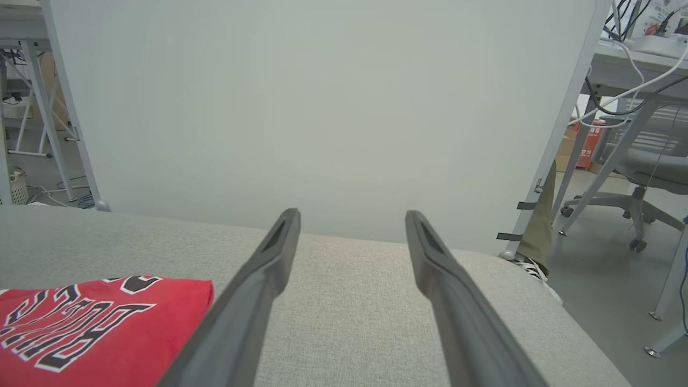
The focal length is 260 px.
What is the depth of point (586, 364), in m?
0.284
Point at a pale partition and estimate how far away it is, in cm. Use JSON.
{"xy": [322, 108], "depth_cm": 60.3}
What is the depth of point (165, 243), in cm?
40.7
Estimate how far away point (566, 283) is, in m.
1.089
